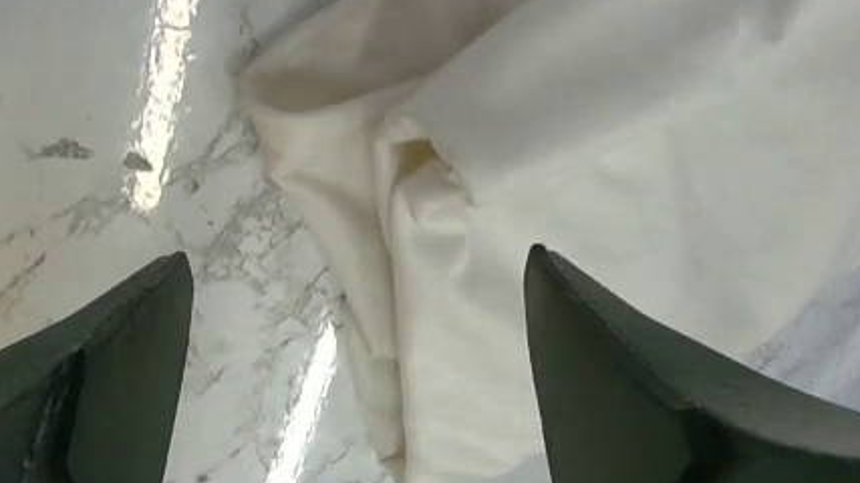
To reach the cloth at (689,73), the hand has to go right.
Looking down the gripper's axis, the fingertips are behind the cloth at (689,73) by 3.3in.
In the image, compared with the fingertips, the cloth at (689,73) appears higher.
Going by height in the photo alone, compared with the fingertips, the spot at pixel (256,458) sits lower.
